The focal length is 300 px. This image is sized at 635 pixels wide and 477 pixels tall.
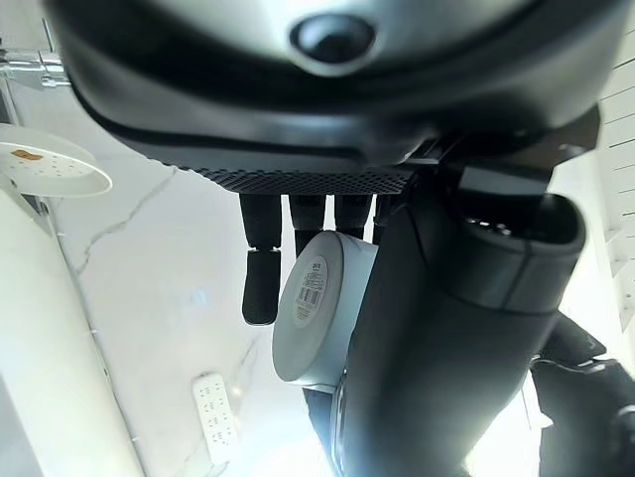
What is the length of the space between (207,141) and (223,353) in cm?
78.9

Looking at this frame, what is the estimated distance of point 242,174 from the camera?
0.08 metres

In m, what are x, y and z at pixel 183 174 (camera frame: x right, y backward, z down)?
(-0.363, -0.732, -0.187)

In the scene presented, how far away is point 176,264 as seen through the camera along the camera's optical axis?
0.71 metres

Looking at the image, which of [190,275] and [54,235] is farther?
[190,275]

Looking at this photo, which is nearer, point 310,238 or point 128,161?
point 310,238

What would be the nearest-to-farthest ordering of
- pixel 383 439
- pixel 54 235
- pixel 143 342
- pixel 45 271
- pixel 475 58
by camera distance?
pixel 475 58 < pixel 383 439 < pixel 45 271 < pixel 54 235 < pixel 143 342

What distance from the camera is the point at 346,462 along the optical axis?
92 millimetres

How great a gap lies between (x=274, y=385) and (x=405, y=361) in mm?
849

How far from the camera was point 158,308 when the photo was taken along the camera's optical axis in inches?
26.92

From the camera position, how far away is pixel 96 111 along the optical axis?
57 mm

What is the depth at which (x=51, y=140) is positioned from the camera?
0.34m

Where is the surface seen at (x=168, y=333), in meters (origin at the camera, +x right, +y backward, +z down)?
(-0.377, -0.691, 0.188)

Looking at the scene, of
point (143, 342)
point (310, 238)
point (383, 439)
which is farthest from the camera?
point (143, 342)

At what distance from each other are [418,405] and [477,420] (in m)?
0.01

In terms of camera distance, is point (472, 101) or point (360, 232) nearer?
point (472, 101)

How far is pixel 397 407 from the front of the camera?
77 millimetres

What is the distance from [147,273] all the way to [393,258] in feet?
2.43

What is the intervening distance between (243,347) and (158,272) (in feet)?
0.92

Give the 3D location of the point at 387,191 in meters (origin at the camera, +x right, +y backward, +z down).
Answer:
(0.019, -0.101, -0.020)

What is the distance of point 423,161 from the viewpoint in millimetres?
66

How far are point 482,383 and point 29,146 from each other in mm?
461

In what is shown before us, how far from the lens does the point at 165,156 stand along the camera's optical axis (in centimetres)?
6.7
